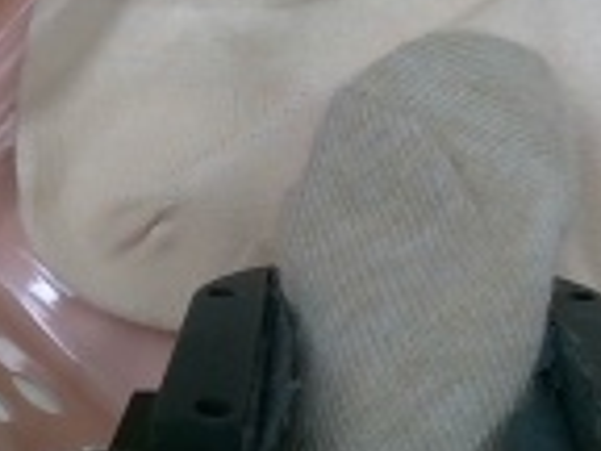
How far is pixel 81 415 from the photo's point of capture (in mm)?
141

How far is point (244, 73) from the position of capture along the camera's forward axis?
15.3cm

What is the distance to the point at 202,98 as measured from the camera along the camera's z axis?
0.153 m

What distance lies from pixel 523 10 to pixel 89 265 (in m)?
0.079

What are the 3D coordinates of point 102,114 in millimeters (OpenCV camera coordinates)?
(-33, -18, 153)

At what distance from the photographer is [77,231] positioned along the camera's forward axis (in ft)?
0.499

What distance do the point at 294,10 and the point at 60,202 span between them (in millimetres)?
50

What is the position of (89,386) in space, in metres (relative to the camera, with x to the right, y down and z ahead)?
(-0.035, 0.027, 0.151)

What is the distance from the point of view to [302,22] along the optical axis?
0.153 meters

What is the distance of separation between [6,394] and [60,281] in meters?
0.030

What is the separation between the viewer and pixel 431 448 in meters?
0.078

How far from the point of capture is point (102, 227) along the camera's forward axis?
0.152m

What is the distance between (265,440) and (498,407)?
2.2 centimetres

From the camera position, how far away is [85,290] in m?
0.151

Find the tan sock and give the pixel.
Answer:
(436, 344)
